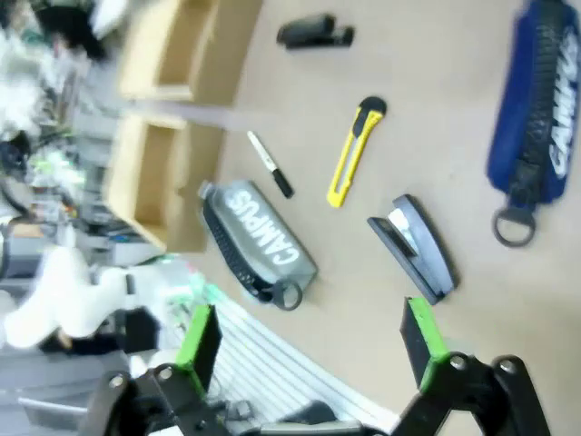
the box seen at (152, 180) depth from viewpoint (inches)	27
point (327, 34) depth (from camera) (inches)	15
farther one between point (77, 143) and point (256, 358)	point (77, 143)
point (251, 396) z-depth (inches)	30
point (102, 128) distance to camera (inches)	114
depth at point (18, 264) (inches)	146
